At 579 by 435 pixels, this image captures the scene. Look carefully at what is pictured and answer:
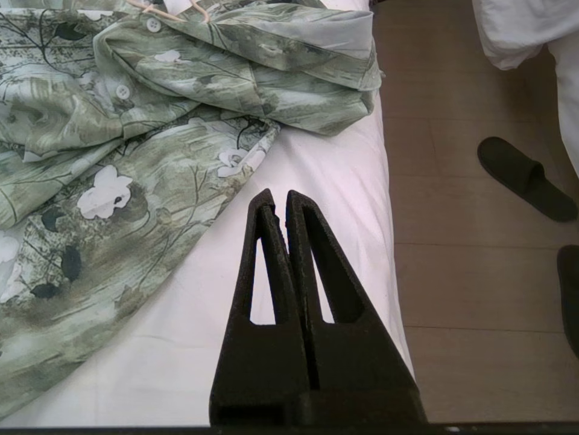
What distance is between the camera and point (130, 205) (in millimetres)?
309

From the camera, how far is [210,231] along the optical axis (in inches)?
11.98

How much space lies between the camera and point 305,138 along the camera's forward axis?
1.196 ft

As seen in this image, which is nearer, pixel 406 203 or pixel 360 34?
pixel 360 34

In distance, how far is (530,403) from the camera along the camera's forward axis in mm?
841

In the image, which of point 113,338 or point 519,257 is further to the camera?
point 519,257

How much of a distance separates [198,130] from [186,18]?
0.10 metres

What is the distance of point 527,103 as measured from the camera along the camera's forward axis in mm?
1245

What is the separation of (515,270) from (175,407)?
95.8cm

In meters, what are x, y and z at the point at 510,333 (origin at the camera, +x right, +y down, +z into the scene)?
(0.495, 0.261, 0.908)

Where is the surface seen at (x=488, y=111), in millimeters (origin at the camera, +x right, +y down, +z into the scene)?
(600, -322, 1224)

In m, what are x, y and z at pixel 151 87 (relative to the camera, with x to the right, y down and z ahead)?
(-0.121, -0.113, 0.325)

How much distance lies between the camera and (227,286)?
28.9cm

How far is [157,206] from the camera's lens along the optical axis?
30.6 cm

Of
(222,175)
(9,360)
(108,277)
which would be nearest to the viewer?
(9,360)

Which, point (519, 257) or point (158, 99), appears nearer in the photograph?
point (158, 99)

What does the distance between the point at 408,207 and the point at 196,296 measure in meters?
0.86

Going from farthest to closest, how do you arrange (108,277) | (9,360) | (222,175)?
(222,175)
(108,277)
(9,360)

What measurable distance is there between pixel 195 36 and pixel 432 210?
0.87 m

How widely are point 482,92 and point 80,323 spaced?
4.395ft

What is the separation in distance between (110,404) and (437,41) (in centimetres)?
149.6

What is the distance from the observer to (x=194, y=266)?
0.29m

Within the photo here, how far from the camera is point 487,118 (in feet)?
3.97
